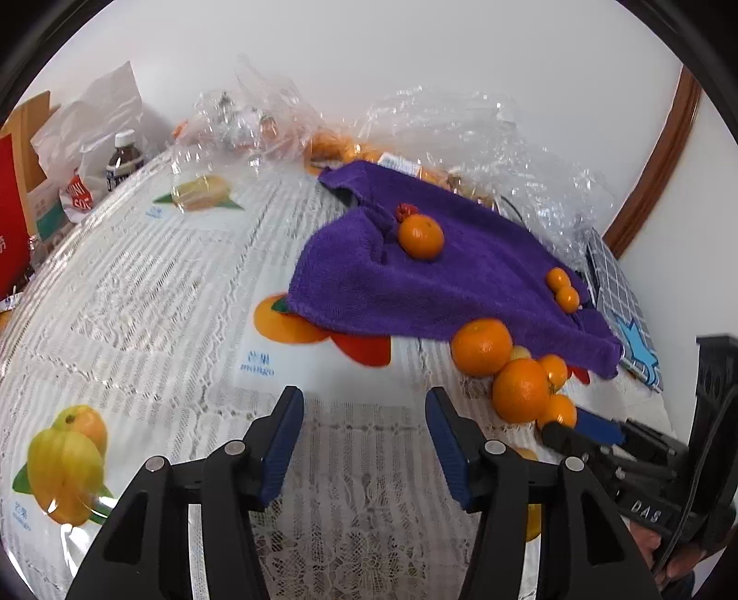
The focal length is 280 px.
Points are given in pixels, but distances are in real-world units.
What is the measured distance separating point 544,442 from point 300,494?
0.156 m

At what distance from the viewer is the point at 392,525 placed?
0.335 feet

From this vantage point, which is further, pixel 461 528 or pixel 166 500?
pixel 461 528

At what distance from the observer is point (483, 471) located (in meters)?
0.067

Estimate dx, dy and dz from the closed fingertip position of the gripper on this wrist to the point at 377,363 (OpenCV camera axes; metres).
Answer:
(0.008, -0.010, 0.030)

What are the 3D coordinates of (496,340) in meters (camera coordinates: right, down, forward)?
(0.080, 0.013, 0.160)

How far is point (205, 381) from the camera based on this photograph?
11.8 centimetres

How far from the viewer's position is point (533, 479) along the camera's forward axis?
0.060 meters

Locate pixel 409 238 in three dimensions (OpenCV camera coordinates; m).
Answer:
(0.037, -0.067, 0.225)

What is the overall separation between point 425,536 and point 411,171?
39.7 cm

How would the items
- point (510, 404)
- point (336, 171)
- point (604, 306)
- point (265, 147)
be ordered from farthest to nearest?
point (604, 306) > point (336, 171) > point (265, 147) > point (510, 404)

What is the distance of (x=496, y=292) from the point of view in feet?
0.842

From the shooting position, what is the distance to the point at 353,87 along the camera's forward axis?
345mm

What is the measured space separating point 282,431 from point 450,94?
1.480 ft

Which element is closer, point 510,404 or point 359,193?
point 510,404

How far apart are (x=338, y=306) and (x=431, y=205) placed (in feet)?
0.755

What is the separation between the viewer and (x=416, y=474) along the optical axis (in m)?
0.124

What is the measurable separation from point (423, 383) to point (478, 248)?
21.7cm

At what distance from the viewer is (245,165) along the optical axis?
23.6cm

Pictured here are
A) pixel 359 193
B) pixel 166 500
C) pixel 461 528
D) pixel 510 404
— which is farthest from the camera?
pixel 359 193

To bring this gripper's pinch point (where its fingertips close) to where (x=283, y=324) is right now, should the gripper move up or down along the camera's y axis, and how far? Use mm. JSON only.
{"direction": "up", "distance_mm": 32}

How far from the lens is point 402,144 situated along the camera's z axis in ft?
1.189

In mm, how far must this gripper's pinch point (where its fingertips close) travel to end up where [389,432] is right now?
26

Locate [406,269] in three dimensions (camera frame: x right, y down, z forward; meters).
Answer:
(0.034, -0.040, 0.225)

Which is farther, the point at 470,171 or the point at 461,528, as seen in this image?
the point at 470,171

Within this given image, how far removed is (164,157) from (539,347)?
45.9 centimetres

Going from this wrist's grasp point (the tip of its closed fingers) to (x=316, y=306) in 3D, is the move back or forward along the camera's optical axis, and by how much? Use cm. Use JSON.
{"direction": "forward", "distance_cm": 2.6}
